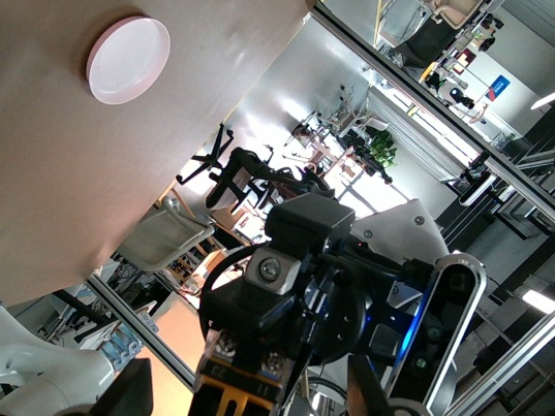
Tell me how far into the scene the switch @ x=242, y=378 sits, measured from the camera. 0.241 meters
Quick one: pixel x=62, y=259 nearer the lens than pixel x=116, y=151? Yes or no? no
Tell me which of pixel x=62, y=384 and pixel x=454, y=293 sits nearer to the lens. pixel x=454, y=293
